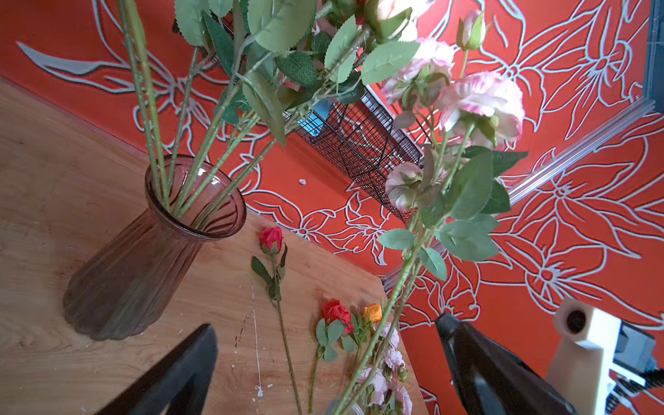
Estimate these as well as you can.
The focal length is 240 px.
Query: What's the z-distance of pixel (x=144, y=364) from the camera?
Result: 30.9 cm
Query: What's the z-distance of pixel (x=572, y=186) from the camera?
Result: 72.1 cm
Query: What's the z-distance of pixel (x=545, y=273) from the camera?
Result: 69.2 cm
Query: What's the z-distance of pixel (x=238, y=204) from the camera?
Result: 27.7 cm
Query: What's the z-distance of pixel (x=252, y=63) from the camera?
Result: 18.6 cm
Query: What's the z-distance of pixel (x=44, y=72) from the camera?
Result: 39.5 cm
